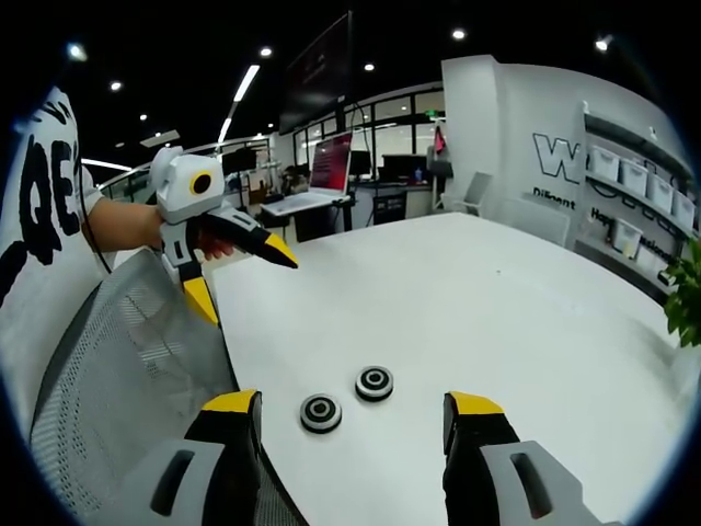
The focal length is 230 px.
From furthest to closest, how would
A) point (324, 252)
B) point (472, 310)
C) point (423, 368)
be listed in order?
1. point (324, 252)
2. point (472, 310)
3. point (423, 368)

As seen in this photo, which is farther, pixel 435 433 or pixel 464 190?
pixel 464 190

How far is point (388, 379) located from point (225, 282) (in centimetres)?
42.6

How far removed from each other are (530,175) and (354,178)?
78.89 inches

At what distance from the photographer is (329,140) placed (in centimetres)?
78.8

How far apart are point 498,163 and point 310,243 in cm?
214.3

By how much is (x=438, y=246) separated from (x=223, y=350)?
598mm

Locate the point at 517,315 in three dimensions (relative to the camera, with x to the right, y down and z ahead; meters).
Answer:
(0.303, 0.067, 0.346)

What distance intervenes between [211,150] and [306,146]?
2078 millimetres

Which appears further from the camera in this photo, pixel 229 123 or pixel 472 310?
pixel 229 123

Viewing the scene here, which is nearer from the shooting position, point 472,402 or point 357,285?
point 472,402

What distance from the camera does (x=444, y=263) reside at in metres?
0.54

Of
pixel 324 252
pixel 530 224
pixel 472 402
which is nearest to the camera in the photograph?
pixel 472 402

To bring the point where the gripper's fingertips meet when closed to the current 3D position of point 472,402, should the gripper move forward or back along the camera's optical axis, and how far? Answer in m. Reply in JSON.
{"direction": "back", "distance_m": 0.045}

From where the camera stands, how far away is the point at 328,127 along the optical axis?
397.0 cm

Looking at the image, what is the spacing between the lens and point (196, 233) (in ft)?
0.78

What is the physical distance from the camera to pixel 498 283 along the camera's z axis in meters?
0.45

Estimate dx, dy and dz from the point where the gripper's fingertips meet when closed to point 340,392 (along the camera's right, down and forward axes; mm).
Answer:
(-19, 68, 115)

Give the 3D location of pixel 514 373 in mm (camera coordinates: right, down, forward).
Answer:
(217, 128, 238)

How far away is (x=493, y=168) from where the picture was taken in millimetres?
1799

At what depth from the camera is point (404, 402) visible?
0.738ft

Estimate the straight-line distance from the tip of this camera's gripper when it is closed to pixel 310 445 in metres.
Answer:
0.12

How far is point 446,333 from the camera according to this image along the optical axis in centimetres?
32.1

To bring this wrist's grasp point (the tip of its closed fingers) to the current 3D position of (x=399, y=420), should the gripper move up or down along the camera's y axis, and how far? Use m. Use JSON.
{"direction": "down", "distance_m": 0.085}

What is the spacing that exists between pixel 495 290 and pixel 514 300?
48 mm

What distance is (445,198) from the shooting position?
7.403 ft

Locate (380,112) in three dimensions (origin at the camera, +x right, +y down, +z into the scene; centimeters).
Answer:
(48.8, -294.9, 332.5)
